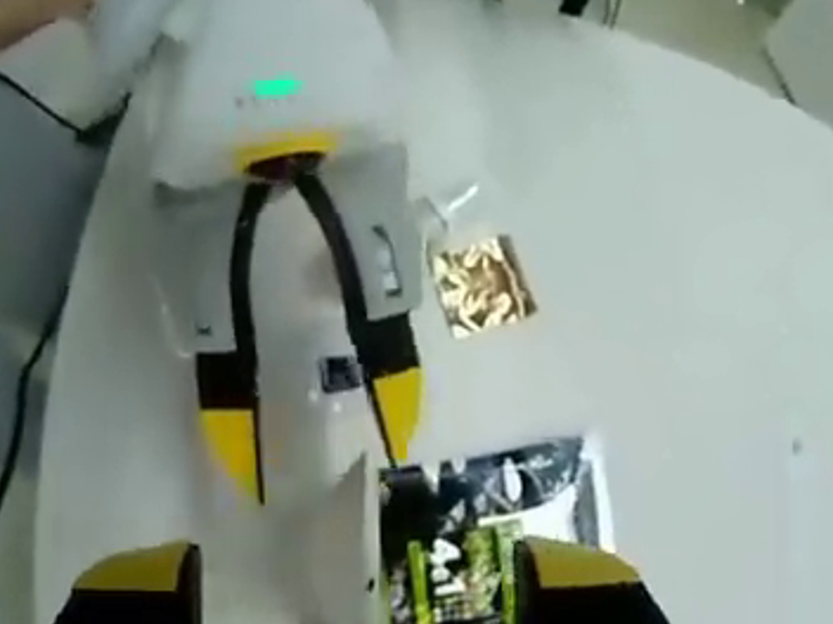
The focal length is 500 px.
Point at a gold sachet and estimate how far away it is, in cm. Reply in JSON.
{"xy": [476, 284], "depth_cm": 33.1}
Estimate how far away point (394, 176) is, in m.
0.173
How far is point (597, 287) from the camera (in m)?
0.341
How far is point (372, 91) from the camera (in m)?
0.110
